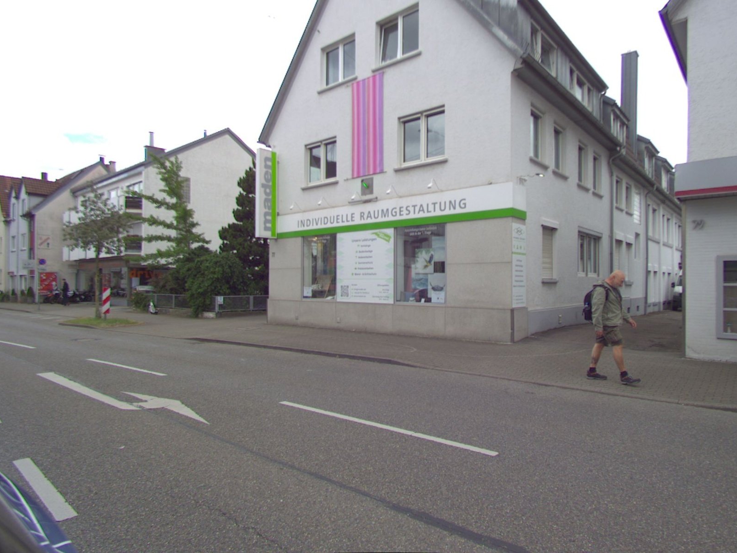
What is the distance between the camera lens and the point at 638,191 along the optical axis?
21.1 m

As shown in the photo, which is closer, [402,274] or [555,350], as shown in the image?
[555,350]

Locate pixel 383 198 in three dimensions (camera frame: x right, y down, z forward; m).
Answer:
(0.46, -2.24, 13.66)

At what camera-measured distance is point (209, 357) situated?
1040cm

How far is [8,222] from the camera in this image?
146 ft

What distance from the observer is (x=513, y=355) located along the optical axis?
31.0 feet

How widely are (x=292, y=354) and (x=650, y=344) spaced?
8247mm

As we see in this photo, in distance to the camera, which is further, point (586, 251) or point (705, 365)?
point (586, 251)

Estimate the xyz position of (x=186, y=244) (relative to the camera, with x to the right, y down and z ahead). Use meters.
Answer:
(-10.83, -1.90, 28.02)

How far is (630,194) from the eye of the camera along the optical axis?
66.3 ft

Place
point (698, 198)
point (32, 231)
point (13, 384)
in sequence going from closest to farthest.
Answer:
point (13, 384) < point (698, 198) < point (32, 231)

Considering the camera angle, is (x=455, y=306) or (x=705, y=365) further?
(x=455, y=306)

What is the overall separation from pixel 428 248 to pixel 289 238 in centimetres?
532

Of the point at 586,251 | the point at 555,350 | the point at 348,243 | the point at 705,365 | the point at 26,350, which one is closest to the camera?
the point at 705,365

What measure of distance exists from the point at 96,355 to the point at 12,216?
4414 cm

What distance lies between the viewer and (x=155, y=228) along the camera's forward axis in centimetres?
3149

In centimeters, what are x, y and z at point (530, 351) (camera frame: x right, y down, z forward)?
(349, 157, 974)

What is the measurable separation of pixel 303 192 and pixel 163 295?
1366 cm

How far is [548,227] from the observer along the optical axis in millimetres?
13081

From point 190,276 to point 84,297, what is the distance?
2131 centimetres

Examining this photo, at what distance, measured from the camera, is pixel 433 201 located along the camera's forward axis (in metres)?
12.4

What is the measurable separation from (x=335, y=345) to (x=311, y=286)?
16.7ft

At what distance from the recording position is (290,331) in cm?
1481
